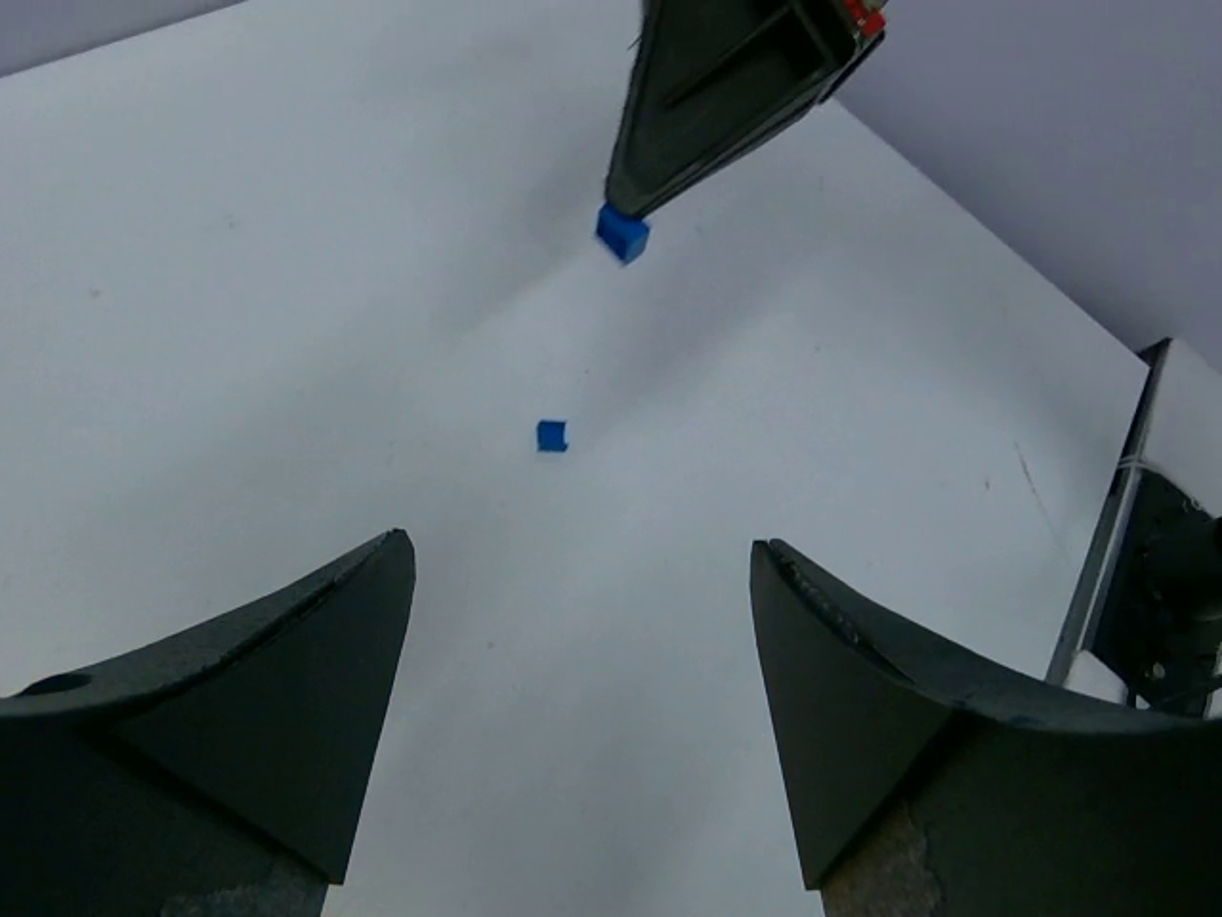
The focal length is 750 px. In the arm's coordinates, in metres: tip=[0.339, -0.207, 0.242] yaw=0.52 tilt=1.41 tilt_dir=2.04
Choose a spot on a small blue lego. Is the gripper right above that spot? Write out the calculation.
Small blue lego: pixel (548, 430)
Going straight down, the gripper lands at: (437, 736)
Offset right in the picture ≈ 0.041 m
Offset up in the picture ≈ 0.168 m
Picture right, in the arm's axes = (cos(yaw), sin(yaw)) = (cos(0.52), sin(0.52)) = (0.868, 0.497)
Picture up, in the arm's axes = (-sin(yaw), cos(yaw)) = (-0.497, 0.868)
Move = offset right · picture right + offset up · picture up = 0.041 · (0.868, 0.497) + 0.168 · (-0.497, 0.868) = (-0.048, 0.166) m
Target = tip + move = (0.339, -0.207) + (-0.048, 0.166) = (0.291, -0.041) m
Distance to move = √((-0.048)² + 0.166²) = 0.173 m
Lined up (within 0.02 m)? 0.173 ≥ 0.02, so no
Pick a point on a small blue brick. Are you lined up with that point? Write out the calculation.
Small blue brick: pixel (625, 234)
Going straight down, the gripper lands at: (437, 736)
Offset right in the picture ≈ 0.020 m
Offset up in the picture ≈ 0.128 m
Picture right, in the arm's axes = (cos(yaw), sin(yaw)) = (cos(0.52), sin(0.52)) = (0.868, 0.497)
Picture up, in the arm's axes = (-sin(yaw), cos(yaw)) = (-0.497, 0.868)
Move = offset right · picture right + offset up · picture up = 0.020 · (0.868, 0.497) + 0.128 · (-0.497, 0.868) = (-0.046, 0.121) m
Target = tip + move = (0.339, -0.207) + (-0.046, 0.121) = (0.293, -0.086) m
Distance to move = √((-0.046)² + 0.121²) = 0.129 m
Lined up (within 0.02 m)? 0.129 ≥ 0.02, so no
